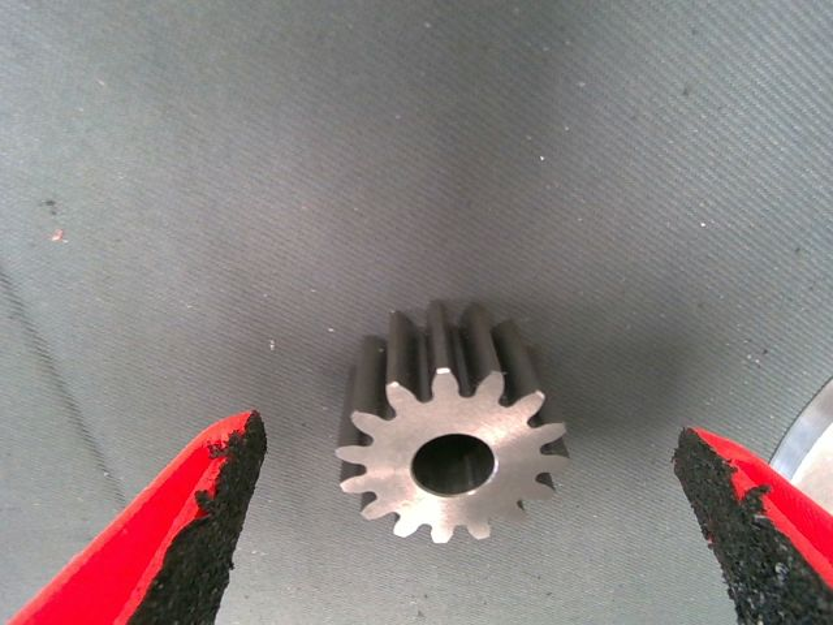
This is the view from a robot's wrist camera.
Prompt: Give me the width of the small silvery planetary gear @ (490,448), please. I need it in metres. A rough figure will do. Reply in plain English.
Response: roughly 0.04 m

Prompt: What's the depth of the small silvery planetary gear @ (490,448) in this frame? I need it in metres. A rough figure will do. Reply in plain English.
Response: 0.09 m from the camera.

